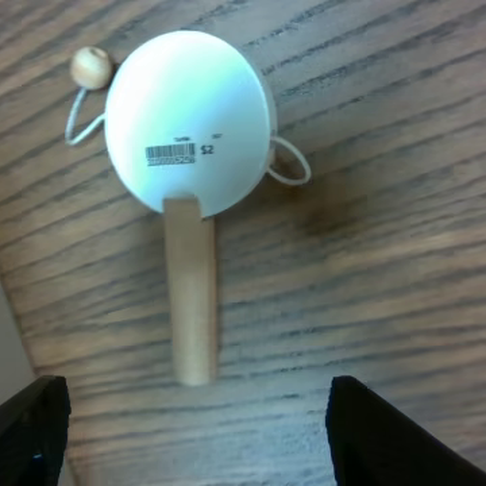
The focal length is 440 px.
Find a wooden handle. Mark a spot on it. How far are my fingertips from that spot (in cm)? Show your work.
Where the fingertips would meet: at (189, 402), depth ≈ 9.5 cm
Wooden handle: at (189, 230), depth ≈ 12.6 cm
Forward = object depth - fingertip depth = 12.6 - 9.5 = 3.1 cm
Right of the fingertips ≈ 0.0 cm
Down from the fingertips ≈ -3.8 cm
Total distance = √(forward² + right² + down²) = √(3.1² + 0.0² + (-3.8)²) = 4.9 cm
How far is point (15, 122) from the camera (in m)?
0.142
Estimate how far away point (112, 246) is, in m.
0.146
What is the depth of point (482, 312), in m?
0.133
